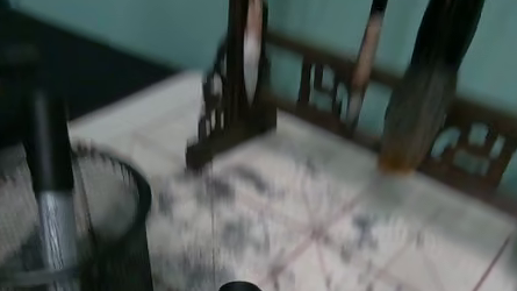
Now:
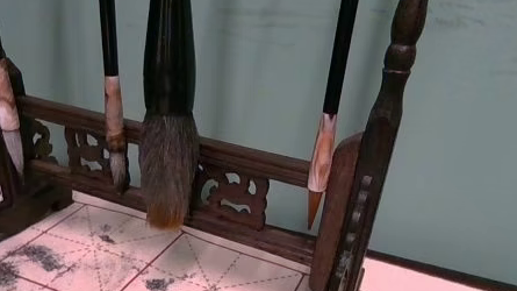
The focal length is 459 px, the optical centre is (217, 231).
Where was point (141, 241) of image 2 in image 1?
[345, 176]
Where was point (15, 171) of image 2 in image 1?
[245, 98]
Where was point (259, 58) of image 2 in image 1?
[515, 0]
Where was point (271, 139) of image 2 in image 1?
[501, 90]
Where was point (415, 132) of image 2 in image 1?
out of view
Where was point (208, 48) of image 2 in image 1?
out of view
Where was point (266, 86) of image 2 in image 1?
[514, 32]
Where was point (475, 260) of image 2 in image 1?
out of view
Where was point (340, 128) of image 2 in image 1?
out of view
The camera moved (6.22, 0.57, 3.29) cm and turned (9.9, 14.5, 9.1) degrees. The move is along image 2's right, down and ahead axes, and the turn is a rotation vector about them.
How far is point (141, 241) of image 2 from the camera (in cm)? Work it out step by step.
In image 1: (345, 176)
Lens distortion: small
With the camera's turn undone = (345, 176) rotated by (-9.9, -14.5, -9.1) degrees = (222, 247)
Disparity in x = 222 - 141 = 81 px
Pixels from centre = 222 - 217 = 5 px
Depth = (focal length × move right - pixels from centre × move ahead) / disparity = (459 × 6.22 - 5 × 3.29) / 81 = (2854.98 - 16.45) / 81 = 2838.53 / 81 = 35.0 cm
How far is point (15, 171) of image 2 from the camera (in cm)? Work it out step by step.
In image 1: (245, 98)
Lens distortion: small
With the camera's turn undone = (245, 98) rotated by (-9.9, -14.5, -9.1) degrees = (114, 185)
Disparity in x = 114 - 15 = 99 px
Pixels from centre = 114 - 217 = -103 px
Depth = (focal length × move right - pixels from centre × move ahead) / disparity = (459 × 6.22 - (-103) × 3.29) / 99 = (2854.98 - (-338.87)) / 99 = 3193.85 / 99 = 32.3 cm
